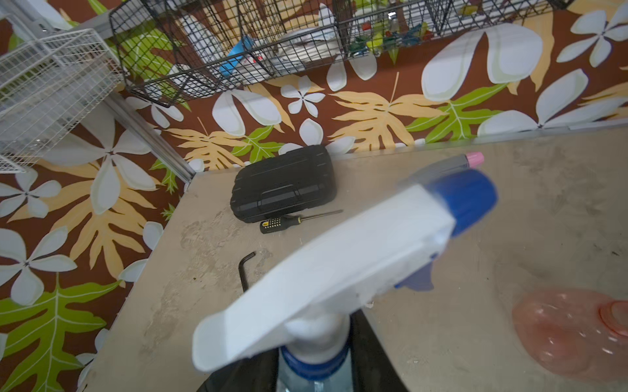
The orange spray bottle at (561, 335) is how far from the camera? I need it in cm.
Around 28.5 centimetres.
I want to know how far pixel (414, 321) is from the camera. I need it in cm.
Somewhere near 34.1 centimetres.
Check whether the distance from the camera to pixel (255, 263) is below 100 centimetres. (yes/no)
Yes
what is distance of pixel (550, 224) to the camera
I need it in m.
Pixel (550, 224) sits about 0.358 metres away.
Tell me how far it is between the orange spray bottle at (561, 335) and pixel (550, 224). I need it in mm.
Somewhere around 159 millimetres.
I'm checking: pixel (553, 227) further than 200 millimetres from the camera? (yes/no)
Yes
